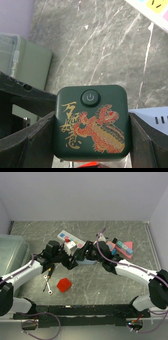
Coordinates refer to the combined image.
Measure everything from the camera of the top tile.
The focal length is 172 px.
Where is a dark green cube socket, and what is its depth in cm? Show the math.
Location: (90, 122)
Edges: (90, 85), (92, 160)
Size in the image = √((92 - 90)² + (160 - 85)²) = 75 px
True size ≈ 5.5 cm
Depth = focal length × true size / size in the image = 172 × 5.5 / 75 = 12.6 cm
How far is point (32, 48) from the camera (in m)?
0.456
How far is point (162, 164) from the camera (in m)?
0.068
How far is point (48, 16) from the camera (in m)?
0.557
